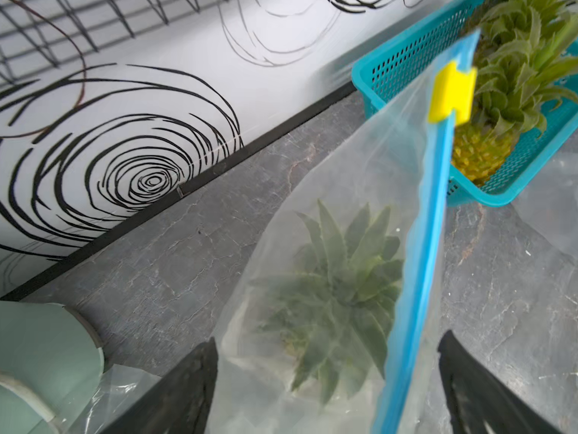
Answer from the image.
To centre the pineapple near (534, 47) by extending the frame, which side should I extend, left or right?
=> right
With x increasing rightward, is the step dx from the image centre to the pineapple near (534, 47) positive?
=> yes
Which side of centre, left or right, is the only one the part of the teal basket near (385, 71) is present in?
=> right
